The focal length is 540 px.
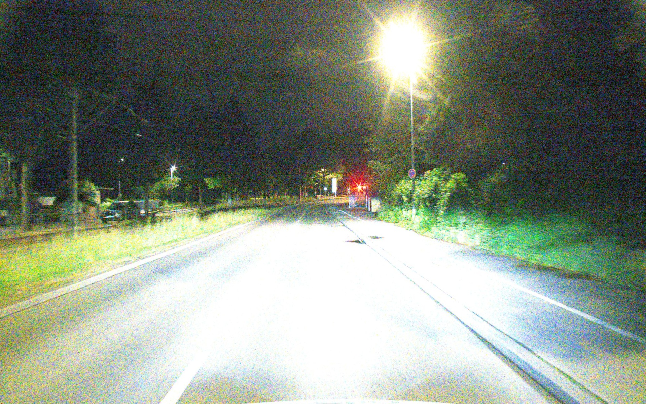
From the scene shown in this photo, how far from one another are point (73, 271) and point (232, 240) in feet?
33.8

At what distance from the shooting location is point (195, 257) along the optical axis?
14.7m

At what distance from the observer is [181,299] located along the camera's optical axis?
8.54m

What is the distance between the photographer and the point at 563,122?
17.6 m

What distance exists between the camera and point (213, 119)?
71.3 metres

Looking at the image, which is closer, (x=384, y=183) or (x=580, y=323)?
(x=580, y=323)

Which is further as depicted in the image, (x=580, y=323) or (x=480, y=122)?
(x=480, y=122)

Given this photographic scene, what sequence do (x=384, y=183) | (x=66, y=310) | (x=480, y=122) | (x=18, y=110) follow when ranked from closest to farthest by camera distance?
(x=66, y=310), (x=480, y=122), (x=18, y=110), (x=384, y=183)

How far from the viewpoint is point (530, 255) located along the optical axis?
1245 cm

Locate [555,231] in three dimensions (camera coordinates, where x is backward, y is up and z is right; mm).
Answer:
(-13238, -761, 5541)

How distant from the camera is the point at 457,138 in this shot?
58.9ft

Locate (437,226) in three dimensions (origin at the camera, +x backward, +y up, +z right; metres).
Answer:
(-21.52, -1.03, 4.32)

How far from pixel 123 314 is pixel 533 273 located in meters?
7.04

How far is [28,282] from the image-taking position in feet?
30.1

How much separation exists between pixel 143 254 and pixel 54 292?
18.7 ft

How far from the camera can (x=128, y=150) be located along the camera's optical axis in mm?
45878

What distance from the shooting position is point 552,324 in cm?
618

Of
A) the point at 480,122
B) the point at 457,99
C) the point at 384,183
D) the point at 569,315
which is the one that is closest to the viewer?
the point at 569,315

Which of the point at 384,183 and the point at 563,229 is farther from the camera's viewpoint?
the point at 384,183

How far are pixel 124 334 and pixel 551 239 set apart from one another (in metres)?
10.5

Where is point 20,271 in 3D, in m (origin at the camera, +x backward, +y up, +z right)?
(-9.51, -1.21, -5.39)

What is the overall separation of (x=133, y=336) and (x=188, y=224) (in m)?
15.4

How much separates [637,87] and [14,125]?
26.4m
